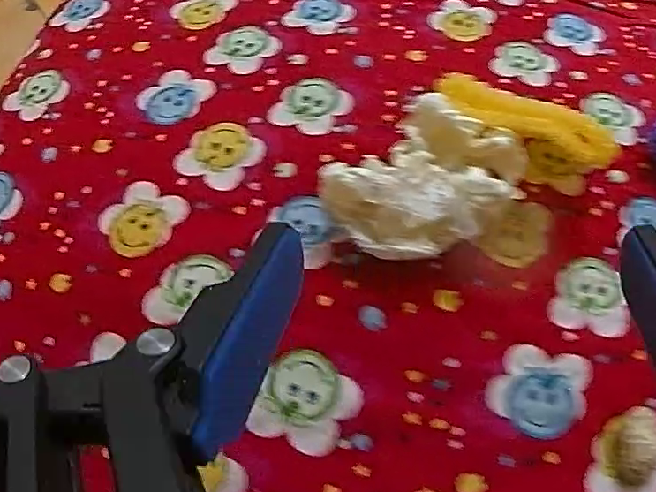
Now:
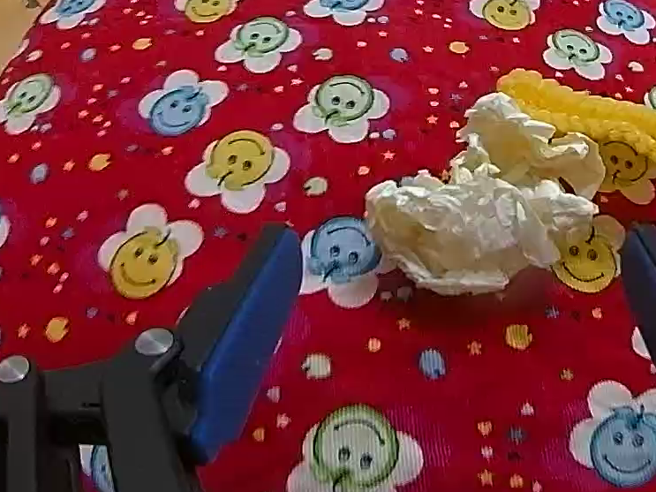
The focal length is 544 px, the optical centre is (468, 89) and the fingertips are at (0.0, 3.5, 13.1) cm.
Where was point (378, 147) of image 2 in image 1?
[339, 139]
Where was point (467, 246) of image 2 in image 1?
[401, 217]
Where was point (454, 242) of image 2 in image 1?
[390, 214]
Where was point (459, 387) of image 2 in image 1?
[394, 339]
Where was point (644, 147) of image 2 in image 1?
[561, 142]
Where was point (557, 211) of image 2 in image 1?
[477, 191]
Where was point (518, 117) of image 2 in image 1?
[449, 113]
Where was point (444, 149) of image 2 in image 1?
[391, 140]
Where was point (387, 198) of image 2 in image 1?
[336, 175]
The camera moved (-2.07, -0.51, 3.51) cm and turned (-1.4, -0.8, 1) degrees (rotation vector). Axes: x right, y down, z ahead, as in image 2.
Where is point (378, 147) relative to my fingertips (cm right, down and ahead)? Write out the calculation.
Match in image 1: (339, 139)
Lens distortion: too large to triangulate
Depth: about 21.8 cm
Right of the camera = (x - centre x) * depth / focal length = (378 - 468) * 21.8 / 544 = -3.6 cm
Down from the camera = (y - centre y) * depth / focal length = (147 - 89) * 21.8 / 544 = 2.3 cm
From the fingertips = (right, down, depth) - fingertips = (-3.6, 2.3, 21.8) - (0.0, 3.5, 13.1) = (-3.6, -1.2, 8.7) cm
Between the fingers? no
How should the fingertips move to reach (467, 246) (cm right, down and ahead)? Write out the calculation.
Match in image 1: (401, 217)
Lens distortion: small
Corrected for the turn = (401, 217) rotated by (1.4, 0.8, -1) degrees = (411, 204)
Disparity in x = 411 - 467 = -56 px
Pixels from centre = 411 - 468 = -57 px
Depth = (focal length * move right - pixels from centre * move ahead) / disparity = (544 * (-2.07) - (-57) * 3.51) / (-56) = (-1126.08 - (-200.07)) / (-56) = -926.01 / (-56) = 16.5 cm
Right of the camera = (x - centre x) * depth / focal length = (467 - 468) * 16.5 / 544 = 0.0 cm
Down from the camera = (y - centre y) * depth / focal length = (246 - 89) * 16.5 / 544 = 4.8 cm
From the fingertips = (right, down, depth) - fingertips = (0.0, 4.8, 16.5) - (0.0, 3.5, 13.1) = (0.0, 1.3, 3.4) cm
Between the fingers? no
